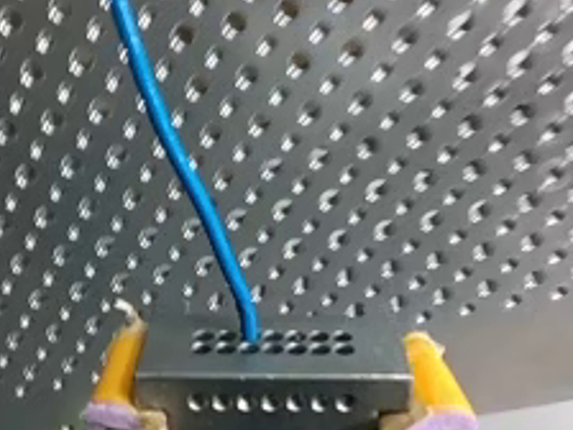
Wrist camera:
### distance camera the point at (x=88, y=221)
329mm.

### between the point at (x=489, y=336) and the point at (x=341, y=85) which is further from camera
The point at (x=489, y=336).

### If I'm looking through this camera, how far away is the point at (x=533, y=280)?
350mm.

